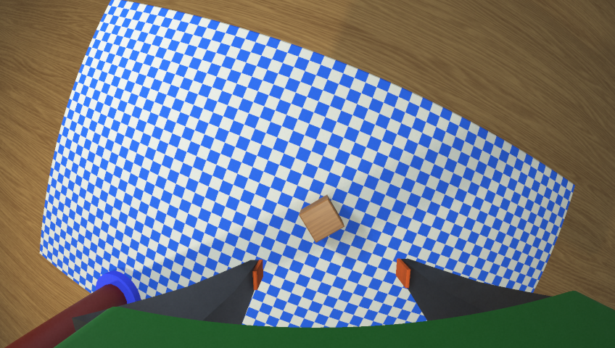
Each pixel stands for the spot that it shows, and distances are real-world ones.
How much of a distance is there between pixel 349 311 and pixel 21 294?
2038 mm

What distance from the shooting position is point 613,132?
0.992 metres

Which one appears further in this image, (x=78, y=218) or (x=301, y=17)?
(x=301, y=17)

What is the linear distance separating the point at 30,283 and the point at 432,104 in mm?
2068

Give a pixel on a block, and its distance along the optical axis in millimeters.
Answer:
(321, 218), 368 millimeters

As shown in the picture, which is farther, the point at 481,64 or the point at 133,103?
the point at 481,64

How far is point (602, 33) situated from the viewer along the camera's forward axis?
963 mm

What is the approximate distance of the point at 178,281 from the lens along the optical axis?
1.387ft

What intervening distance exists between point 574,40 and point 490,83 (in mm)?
663

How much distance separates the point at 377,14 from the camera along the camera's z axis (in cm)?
102.1

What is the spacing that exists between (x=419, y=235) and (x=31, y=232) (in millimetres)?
1808

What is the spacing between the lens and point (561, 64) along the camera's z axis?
0.992 m

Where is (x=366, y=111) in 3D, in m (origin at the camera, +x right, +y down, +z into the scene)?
(0.080, -0.085, 0.400)

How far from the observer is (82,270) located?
43.1cm

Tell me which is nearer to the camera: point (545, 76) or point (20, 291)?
point (545, 76)

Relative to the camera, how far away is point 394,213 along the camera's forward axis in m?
0.405

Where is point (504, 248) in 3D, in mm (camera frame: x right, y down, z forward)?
(312, 118, 401)

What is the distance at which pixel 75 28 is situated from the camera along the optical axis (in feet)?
3.501
